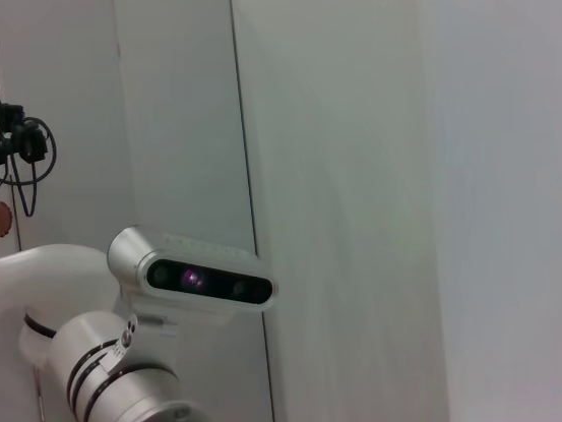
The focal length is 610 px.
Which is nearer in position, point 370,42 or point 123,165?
point 370,42

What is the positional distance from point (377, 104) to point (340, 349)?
19.50 inches

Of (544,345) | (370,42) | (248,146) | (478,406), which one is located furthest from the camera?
(248,146)

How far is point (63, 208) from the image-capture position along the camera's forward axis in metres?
1.41

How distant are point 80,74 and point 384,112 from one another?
80.3cm

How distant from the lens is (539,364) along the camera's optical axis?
614 mm

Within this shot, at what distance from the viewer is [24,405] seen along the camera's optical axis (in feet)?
4.69

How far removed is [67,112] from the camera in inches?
56.11

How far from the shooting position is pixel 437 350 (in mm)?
888

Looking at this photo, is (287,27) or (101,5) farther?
(101,5)

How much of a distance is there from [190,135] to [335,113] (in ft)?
1.66

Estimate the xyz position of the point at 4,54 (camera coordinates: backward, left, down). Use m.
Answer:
(-1.393, 0.611, -0.347)

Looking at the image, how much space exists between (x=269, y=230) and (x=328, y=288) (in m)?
0.32

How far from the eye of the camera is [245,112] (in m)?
1.55

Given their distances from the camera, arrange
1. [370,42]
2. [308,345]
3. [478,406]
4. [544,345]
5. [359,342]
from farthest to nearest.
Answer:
1. [308,345]
2. [359,342]
3. [370,42]
4. [478,406]
5. [544,345]

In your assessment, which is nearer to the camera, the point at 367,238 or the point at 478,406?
the point at 478,406

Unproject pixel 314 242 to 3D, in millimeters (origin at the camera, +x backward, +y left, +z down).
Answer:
(-1257, -69, 65)

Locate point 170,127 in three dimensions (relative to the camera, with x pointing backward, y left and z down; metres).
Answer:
(-1.491, 0.266, -0.201)

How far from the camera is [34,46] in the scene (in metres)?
1.41

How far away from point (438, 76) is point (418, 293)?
1.113 feet

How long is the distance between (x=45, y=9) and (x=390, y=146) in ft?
3.03

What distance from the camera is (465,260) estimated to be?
2.341ft

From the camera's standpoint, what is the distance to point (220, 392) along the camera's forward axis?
1526mm
